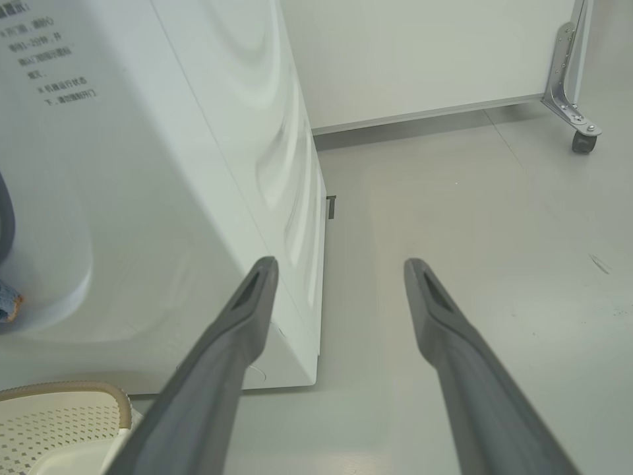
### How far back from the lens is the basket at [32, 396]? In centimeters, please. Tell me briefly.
Estimated at 37.1 centimetres.

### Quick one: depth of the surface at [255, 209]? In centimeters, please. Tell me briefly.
About 28.4 centimetres.

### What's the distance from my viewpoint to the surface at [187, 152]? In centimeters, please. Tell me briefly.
That's 19.0 centimetres.

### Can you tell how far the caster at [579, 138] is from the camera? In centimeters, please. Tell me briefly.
Looks like 65.5 centimetres.

